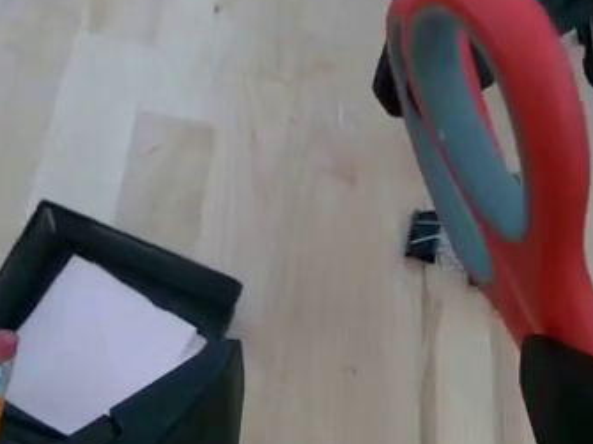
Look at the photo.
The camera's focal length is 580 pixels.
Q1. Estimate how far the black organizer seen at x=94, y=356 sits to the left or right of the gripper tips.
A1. 123 mm to the left

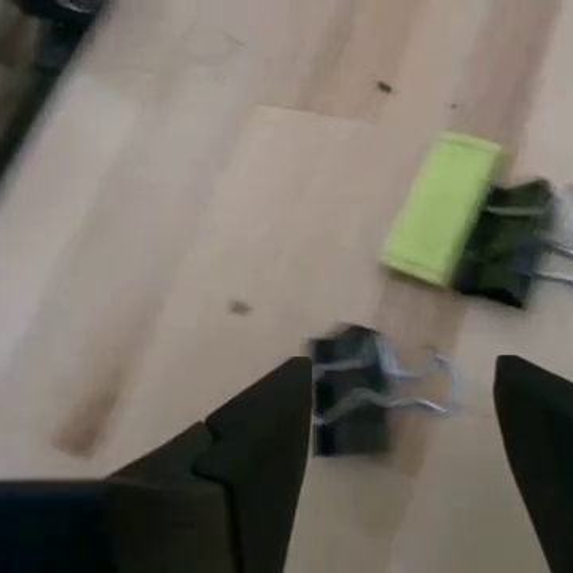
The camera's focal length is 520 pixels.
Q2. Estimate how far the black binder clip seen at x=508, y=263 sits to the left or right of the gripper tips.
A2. 31 mm to the right

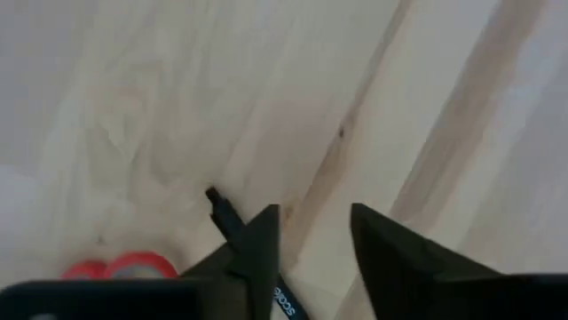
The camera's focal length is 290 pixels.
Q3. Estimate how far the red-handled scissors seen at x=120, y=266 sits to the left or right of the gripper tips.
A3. 98 mm to the left

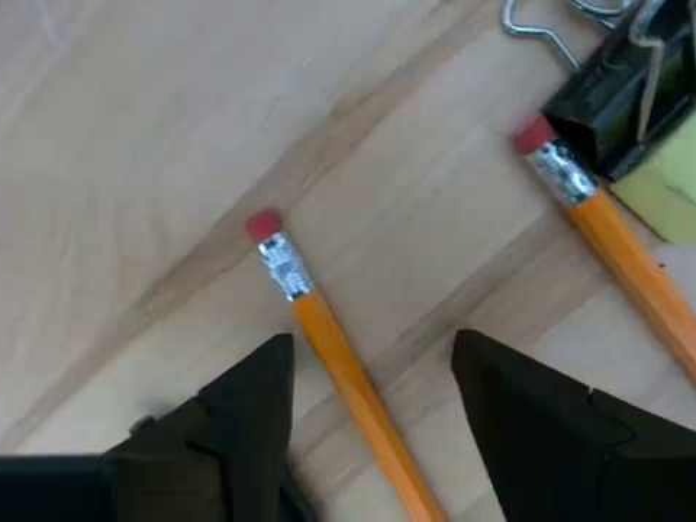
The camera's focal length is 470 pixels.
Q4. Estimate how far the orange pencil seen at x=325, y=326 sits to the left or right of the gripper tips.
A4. 11 mm to the left

